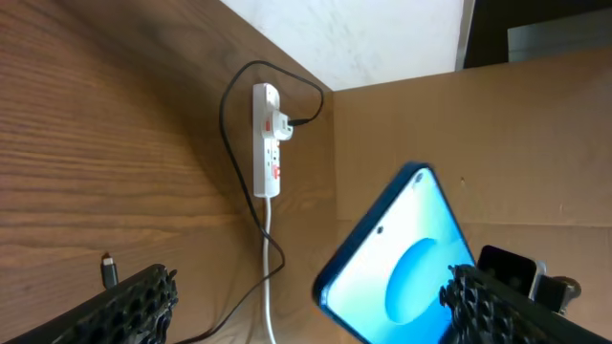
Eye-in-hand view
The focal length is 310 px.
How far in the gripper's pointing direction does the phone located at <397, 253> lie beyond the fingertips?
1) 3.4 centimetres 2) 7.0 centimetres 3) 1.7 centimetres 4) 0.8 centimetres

1

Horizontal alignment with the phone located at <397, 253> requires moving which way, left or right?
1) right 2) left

1

